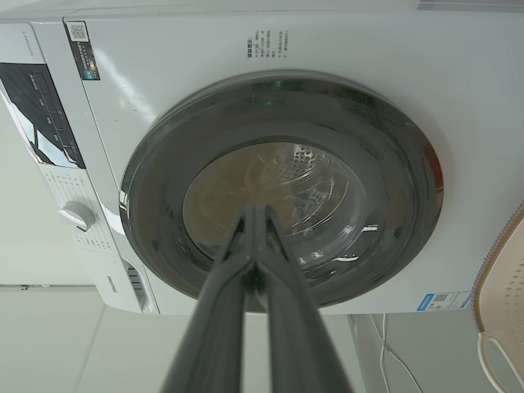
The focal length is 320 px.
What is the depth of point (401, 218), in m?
0.491
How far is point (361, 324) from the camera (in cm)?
142.2
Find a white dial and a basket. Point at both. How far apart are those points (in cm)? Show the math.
White dial: pixel (78, 217), depth ≈ 51.5 cm
Basket: pixel (516, 297), depth ≈ 50.4 cm
Offset in the image plane ≈ 72.7 cm
Depth offset = 51.5 − 50.4 = 1.1 cm
Distance = √(offset in the image plane² + depth offset²) = √(72.7² + 1.1²) = 72.7 cm
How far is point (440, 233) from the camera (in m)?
0.554
